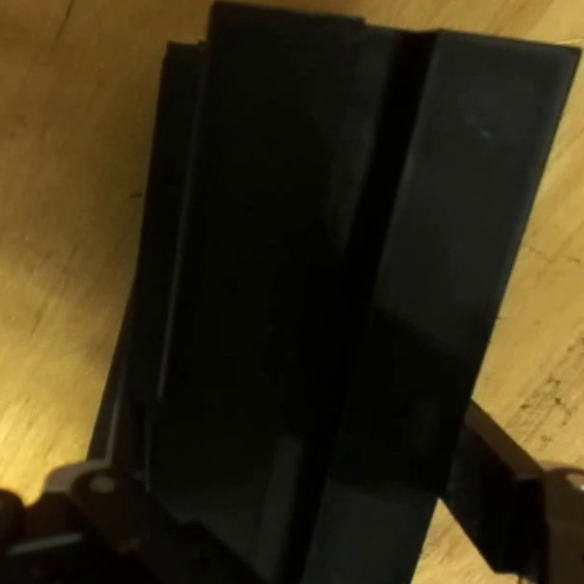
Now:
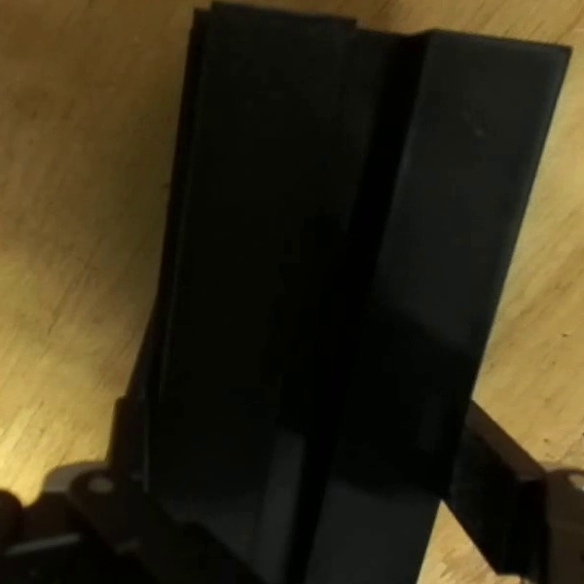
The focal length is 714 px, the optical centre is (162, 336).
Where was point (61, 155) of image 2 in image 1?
[38, 171]
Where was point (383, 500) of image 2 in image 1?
moved
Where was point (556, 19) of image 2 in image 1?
hidden
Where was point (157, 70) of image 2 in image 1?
[121, 92]
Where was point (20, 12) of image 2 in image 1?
out of view
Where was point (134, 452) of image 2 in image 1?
on the gripper
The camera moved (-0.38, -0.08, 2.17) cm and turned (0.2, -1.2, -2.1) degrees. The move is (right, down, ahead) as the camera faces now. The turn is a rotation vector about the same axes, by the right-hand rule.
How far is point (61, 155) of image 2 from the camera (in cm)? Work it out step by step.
Same point in image 1: (38, 171)
Lens distortion: small
Without the rotation = (38, 171) rotated by (-0.2, 1.2, 2.1) degrees = (59, 170)
Parallax in y = 170 - 155 = 15 px
Pixels from centre = 170 - 336 = -166 px
Depth = (focal length * move down - pixels from centre * move ahead) / parallax = (714 * (-0.08) - (-166) * 2.17) / 15 = (-57.12 - (-360.22)) / 15 = 303.1 / 15 = 20.2 cm
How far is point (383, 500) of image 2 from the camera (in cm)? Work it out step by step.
Same point in image 1: it moved, so can't triangulate
Depth by eye: about 15.3 cm
